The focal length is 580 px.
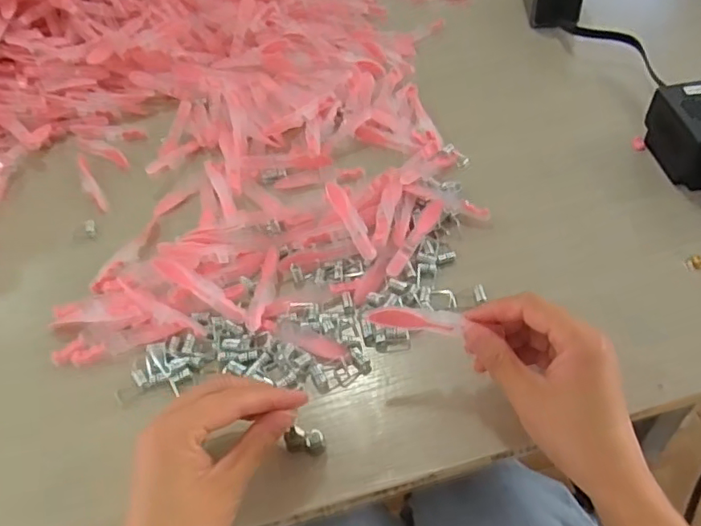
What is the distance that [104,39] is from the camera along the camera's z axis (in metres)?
0.62

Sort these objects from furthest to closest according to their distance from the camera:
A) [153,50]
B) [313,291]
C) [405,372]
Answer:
[153,50], [313,291], [405,372]

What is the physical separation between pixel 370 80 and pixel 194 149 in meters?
0.18

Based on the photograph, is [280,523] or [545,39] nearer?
[280,523]

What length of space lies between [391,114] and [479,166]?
0.10m

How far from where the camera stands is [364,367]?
15.14 inches

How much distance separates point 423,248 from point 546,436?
17.4cm

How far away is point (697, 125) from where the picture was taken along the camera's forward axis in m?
0.43

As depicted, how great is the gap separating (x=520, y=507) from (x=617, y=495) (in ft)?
0.29

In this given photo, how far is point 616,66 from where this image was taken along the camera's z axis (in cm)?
55.6

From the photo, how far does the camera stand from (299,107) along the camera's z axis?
551 mm

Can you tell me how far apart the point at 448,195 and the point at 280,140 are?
176mm

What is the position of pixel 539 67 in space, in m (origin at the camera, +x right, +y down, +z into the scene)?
(0.197, -0.205, 0.607)

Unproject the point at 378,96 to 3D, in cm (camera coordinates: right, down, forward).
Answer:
(2.7, -16.0, 56.3)

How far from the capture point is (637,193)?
46.7cm

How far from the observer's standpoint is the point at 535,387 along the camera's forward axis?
31.3cm

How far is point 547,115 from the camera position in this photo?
56.5cm

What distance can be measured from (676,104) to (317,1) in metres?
0.42

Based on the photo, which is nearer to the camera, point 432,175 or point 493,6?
point 432,175

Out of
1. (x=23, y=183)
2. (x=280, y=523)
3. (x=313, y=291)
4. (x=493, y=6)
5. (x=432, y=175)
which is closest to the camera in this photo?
(x=280, y=523)

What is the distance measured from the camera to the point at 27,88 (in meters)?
0.59

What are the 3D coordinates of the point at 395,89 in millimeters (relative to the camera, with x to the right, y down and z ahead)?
(44, -169, 571)

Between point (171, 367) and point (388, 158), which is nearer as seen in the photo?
point (171, 367)
